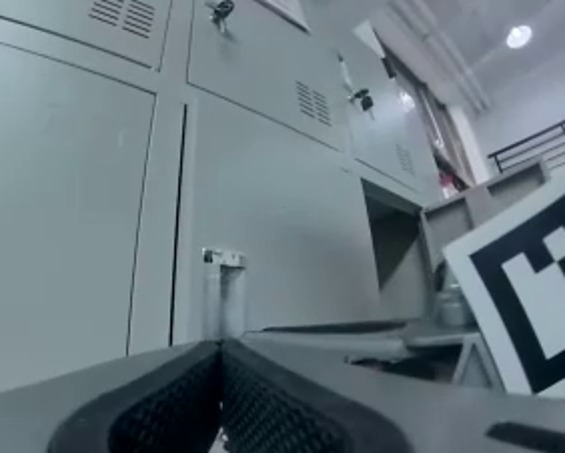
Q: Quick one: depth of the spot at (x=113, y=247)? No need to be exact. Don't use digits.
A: Nineteen centimetres
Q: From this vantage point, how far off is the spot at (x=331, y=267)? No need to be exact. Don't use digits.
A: Thirty-five centimetres
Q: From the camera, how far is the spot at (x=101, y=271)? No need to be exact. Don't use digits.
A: Eighteen centimetres
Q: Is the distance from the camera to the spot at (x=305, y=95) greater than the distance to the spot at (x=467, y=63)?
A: No
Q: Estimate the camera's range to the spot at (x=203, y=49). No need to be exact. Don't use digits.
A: Thirty-one centimetres
